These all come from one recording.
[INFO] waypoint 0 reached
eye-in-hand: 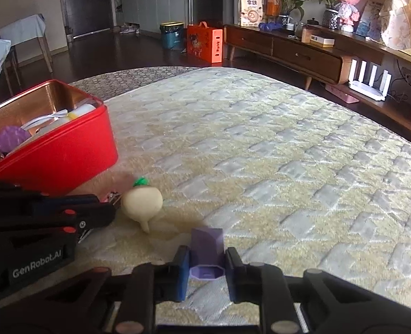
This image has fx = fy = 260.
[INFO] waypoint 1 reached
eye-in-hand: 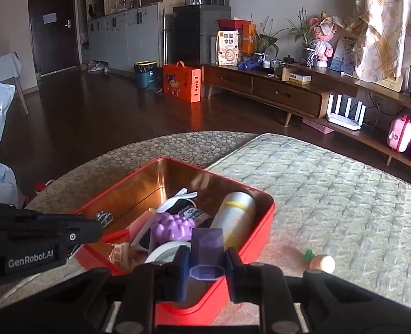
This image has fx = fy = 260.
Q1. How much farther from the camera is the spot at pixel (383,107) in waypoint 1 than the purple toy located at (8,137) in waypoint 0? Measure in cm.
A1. 129.8

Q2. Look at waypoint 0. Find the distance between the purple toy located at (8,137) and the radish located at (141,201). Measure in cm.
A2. 17.2

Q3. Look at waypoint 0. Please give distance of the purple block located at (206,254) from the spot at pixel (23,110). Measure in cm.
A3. 33.9

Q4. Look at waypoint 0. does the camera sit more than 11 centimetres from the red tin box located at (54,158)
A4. Yes.

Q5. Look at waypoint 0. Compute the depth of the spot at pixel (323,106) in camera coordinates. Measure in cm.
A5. 35.5

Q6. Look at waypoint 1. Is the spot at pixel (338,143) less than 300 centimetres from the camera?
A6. Yes.

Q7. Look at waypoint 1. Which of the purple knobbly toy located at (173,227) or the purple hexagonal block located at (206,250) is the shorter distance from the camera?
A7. purple hexagonal block

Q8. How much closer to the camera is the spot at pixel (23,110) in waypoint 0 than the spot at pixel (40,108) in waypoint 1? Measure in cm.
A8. 227.2

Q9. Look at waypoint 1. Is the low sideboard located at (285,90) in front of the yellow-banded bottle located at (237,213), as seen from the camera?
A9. No.

